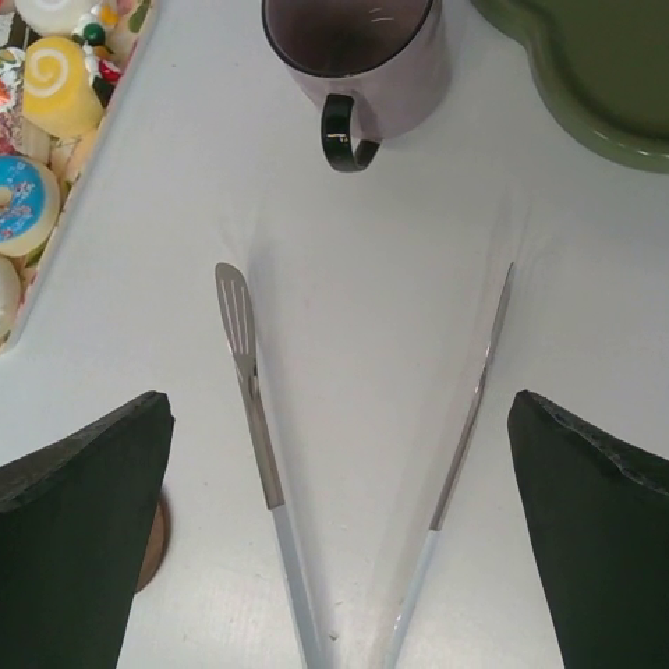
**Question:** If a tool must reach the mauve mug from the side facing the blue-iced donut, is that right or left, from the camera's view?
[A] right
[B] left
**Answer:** [B]

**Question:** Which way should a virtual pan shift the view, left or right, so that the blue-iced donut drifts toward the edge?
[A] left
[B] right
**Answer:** [B]

